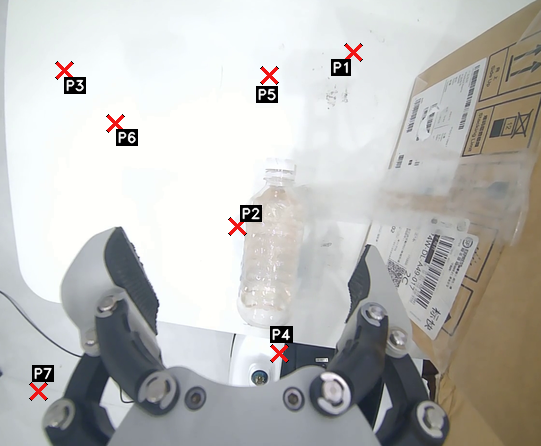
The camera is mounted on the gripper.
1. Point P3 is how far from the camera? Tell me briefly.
Maybe 24.0 centimetres.
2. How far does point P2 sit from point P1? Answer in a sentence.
I get 22.6 centimetres.
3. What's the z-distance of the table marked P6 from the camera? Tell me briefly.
Around 25.5 centimetres.
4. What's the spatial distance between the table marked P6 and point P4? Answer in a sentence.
The distance is about 65.7 centimetres.
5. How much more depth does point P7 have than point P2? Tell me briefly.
About 75.0 centimetres.
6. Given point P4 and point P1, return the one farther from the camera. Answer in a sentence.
Point P4 is further away.
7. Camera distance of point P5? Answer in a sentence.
It's about 25.3 centimetres away.
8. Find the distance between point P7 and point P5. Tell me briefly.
Around 189.8 centimetres.
